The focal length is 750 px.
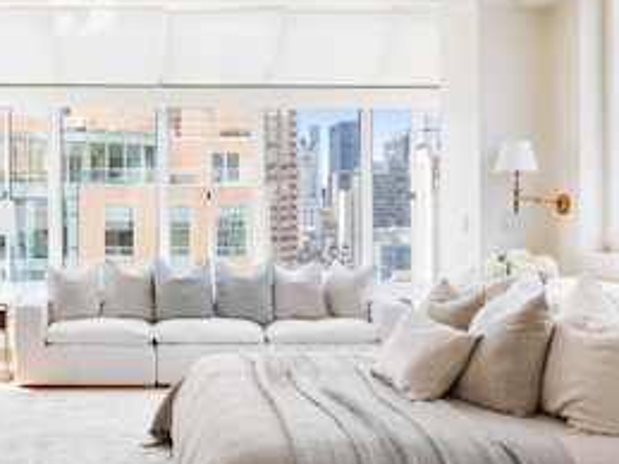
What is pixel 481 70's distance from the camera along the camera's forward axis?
4839 millimetres

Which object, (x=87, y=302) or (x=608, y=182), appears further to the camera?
(x=87, y=302)

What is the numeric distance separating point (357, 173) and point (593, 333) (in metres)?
4.02

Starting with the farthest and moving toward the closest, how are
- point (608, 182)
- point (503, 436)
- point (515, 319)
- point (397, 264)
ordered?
point (397, 264) > point (608, 182) > point (515, 319) > point (503, 436)

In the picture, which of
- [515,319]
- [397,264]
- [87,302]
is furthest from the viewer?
[397,264]

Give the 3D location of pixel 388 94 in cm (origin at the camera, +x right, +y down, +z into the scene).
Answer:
(62, -117, 665)

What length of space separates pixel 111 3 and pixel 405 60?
2.67 m

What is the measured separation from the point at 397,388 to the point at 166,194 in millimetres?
3789

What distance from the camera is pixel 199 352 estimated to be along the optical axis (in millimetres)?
5262

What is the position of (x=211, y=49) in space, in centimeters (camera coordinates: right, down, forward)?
(-82, -151, 611)

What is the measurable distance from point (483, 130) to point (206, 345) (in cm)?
229

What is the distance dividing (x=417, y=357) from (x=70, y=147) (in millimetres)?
4173

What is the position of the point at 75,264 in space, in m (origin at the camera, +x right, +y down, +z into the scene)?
(-2.03, 0.28, 6.21)

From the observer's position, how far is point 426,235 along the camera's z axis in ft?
22.3

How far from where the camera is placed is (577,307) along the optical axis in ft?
10.0

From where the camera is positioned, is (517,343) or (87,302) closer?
(517,343)

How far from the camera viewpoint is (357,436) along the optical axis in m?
2.36

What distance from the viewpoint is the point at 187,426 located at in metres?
3.06

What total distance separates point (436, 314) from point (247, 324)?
2.38 metres

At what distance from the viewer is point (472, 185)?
492cm

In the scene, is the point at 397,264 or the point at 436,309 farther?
the point at 397,264

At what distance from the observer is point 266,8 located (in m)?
5.52

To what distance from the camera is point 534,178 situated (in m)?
4.91
